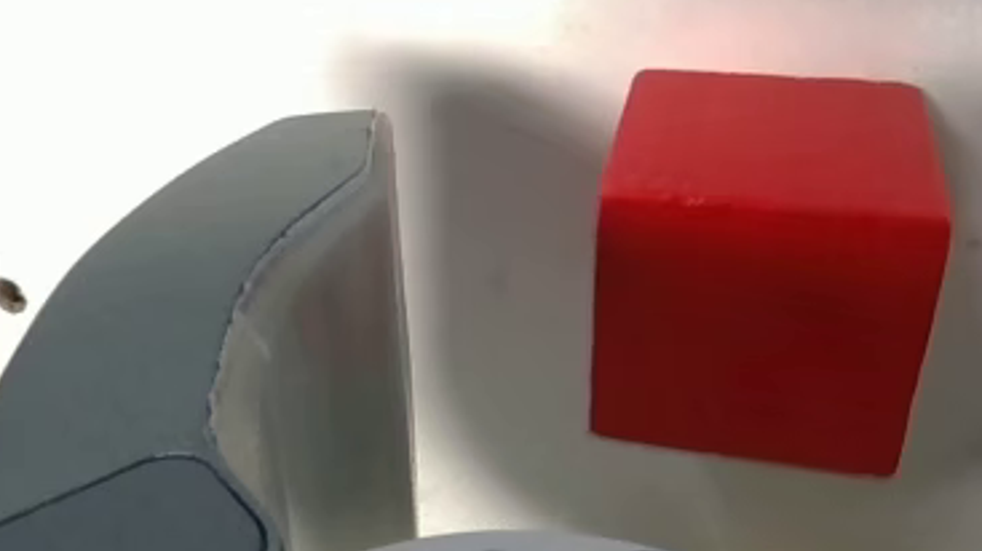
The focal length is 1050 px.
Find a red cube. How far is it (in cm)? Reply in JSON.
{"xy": [769, 266], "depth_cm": 12.3}
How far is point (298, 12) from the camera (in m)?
0.17
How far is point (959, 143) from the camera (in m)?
0.15
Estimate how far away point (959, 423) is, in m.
0.17
